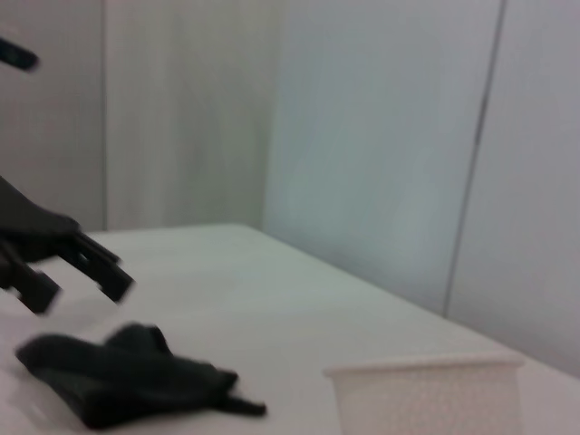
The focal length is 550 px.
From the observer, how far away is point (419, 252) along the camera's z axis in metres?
0.624

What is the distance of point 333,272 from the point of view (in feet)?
2.185

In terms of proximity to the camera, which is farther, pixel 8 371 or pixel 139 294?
pixel 139 294

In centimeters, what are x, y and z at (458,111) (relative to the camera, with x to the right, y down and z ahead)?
(16.8, -11.2, 57.3)

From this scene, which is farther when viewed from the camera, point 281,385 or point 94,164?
point 94,164

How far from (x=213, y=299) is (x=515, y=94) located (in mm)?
352

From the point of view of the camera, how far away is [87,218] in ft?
6.185

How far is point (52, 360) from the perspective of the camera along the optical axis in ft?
1.222

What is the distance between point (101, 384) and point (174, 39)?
1220mm

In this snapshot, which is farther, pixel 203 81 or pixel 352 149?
pixel 203 81

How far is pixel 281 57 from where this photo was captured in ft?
2.720

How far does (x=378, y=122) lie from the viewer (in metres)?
0.668

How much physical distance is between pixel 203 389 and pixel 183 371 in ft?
0.062

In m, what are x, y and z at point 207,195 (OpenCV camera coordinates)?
(-0.211, -0.057, 1.318)

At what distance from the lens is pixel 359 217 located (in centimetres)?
70.3

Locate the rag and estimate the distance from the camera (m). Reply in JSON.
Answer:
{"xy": [128, 375], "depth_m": 0.360}

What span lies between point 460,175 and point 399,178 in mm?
86

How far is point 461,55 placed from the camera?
56.6 centimetres
